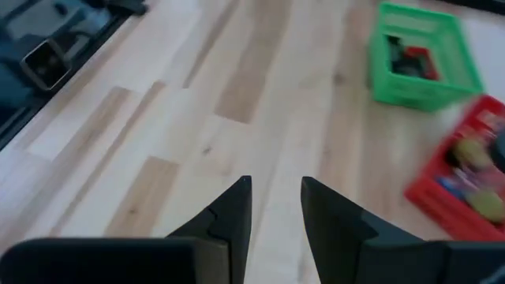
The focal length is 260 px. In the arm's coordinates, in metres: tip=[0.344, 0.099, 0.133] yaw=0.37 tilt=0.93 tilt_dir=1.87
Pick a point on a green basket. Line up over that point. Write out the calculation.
Green basket: at (427, 28)
Spot straight below the gripper: (249, 250)
Offset right in the image ≈ 0.258 m
Offset up in the image ≈ 0.303 m
Image right, in the arm's axes = (cos(yaw), sin(yaw)) = (cos(0.37), sin(0.37)) = (0.932, 0.362)
Image up, in the arm's axes = (-sin(yaw), cos(yaw)) = (-0.362, 0.932)
Move = offset right · image right + offset up · image up = 0.258 · (0.932, 0.362) + 0.303 · (-0.362, 0.932) = (0.131, 0.376) m
Goal = tip + move = (0.344, 0.099) + (0.131, 0.376) = (0.475, 0.475) m
Distance to move = √(0.131² + 0.376²) = 0.398 m
Lined up before the move (within 0.02 m)? 0.398 ≥ 0.02, so no
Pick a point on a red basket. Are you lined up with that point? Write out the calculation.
Red basket: at (469, 228)
Spot straight below the gripper: (249, 250)
Offset right in the image ≈ 0.194 m
Offset up in the image ≈ 0.015 m
Image right, in the arm's axes = (cos(yaw), sin(yaw)) = (cos(0.37), sin(0.37)) = (0.932, 0.362)
Image up, in the arm's axes = (-sin(yaw), cos(yaw)) = (-0.362, 0.932)
Move = offset right · image right + offset up · image up = 0.194 · (0.932, 0.362) + 0.015 · (-0.362, 0.932) = (0.175, 0.084) m
Goal = tip + move = (0.344, 0.099) + (0.175, 0.084) = (0.519, 0.183) m
Distance to move = √(0.175² + 0.084²) = 0.194 m
Lined up (within 0.02 m)? 0.194 ≥ 0.02, so no
